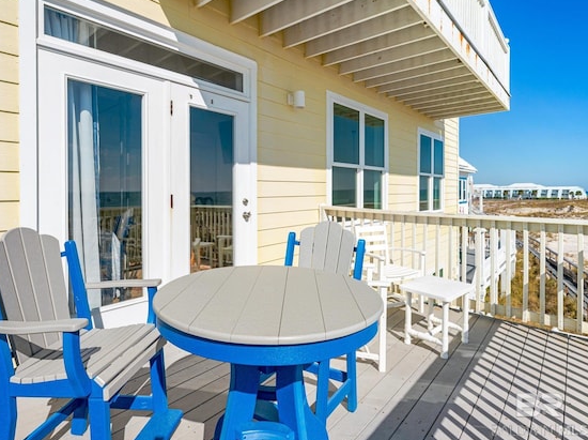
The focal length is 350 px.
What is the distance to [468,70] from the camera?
4.32m

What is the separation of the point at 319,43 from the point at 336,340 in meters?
3.59

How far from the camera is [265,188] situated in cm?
363

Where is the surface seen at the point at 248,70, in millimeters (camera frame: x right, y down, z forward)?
(-448, -1472, 3398)

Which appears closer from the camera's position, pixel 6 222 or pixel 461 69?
pixel 6 222

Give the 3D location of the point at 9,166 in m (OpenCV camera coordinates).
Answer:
(-1.62, -0.31, 1.94)

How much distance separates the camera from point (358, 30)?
3.48m

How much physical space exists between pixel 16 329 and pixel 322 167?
12.0 ft

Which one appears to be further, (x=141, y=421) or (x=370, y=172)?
(x=370, y=172)

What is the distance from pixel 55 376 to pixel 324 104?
3.96 m

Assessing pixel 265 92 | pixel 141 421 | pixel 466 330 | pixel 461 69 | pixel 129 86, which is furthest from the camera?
pixel 461 69

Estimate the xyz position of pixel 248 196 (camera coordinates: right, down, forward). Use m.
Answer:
(-0.45, -0.23, 3.44)

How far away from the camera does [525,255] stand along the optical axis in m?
3.12

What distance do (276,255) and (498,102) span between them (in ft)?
15.2

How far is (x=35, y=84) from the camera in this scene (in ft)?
6.55

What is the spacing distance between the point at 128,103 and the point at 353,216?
259cm

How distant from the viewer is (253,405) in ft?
4.25

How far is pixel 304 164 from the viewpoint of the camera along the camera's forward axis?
13.5 ft

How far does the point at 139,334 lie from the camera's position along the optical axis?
164 cm

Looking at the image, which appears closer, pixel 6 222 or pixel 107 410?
pixel 107 410

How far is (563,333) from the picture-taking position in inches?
123

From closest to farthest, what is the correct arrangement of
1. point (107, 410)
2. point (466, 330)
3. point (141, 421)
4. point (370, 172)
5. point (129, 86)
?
point (107, 410), point (141, 421), point (129, 86), point (466, 330), point (370, 172)

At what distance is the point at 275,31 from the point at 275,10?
0.19 m
